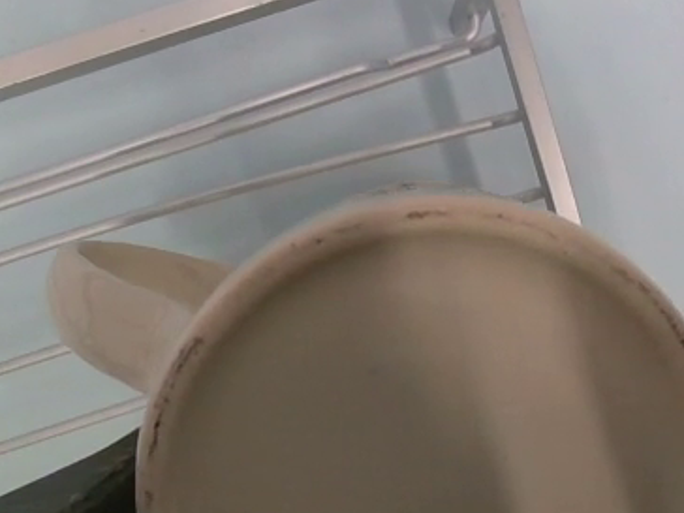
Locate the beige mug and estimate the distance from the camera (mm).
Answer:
[433,487], 88 mm

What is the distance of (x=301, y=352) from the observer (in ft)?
0.289

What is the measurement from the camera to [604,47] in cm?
26.0

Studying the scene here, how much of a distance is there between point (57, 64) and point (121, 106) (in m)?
0.094

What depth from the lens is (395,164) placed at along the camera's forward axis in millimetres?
267

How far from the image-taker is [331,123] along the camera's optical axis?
268 mm

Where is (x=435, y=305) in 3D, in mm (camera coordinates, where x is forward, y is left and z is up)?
(87, -11, -6)

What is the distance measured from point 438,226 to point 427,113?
186 mm

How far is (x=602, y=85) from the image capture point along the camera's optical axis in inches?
10.25

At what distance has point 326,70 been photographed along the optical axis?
0.268m

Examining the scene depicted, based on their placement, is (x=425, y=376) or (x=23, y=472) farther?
(x=23, y=472)

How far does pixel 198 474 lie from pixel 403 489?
2.5 centimetres

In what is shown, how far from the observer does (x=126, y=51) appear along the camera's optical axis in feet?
0.594

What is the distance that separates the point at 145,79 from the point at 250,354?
0.673 feet

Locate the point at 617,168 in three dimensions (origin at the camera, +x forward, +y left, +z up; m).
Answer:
(0.261, -0.100, 0.032)

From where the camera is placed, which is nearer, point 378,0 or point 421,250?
point 421,250

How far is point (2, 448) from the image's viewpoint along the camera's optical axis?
0.279 m
